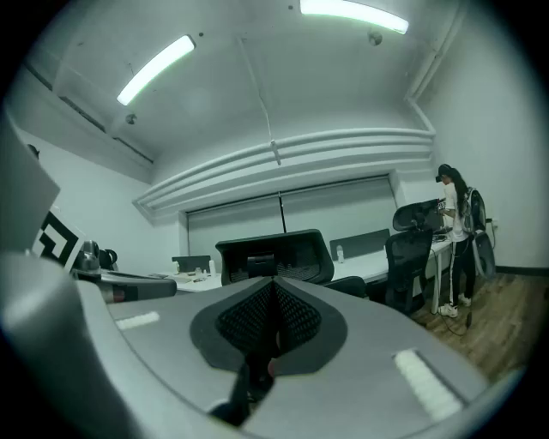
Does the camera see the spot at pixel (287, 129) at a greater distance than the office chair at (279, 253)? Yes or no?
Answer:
yes
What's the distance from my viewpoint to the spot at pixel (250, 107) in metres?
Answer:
1.67 m
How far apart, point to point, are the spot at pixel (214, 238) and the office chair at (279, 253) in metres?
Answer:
1.91 m
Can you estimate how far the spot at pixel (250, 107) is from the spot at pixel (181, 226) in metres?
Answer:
2.27 m
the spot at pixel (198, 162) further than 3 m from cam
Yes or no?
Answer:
no
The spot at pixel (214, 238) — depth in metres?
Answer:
1.93 m
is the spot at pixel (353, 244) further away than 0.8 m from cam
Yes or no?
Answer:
yes
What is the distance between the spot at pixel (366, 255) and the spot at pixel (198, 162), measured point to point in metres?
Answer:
2.77 m
